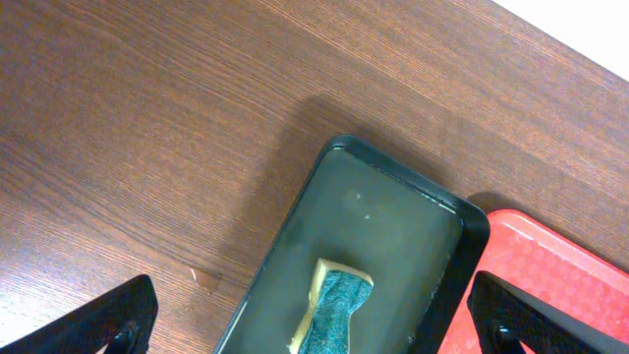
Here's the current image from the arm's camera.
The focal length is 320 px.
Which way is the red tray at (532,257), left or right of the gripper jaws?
right

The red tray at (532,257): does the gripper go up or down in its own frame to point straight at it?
down

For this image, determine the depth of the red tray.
0.361 m

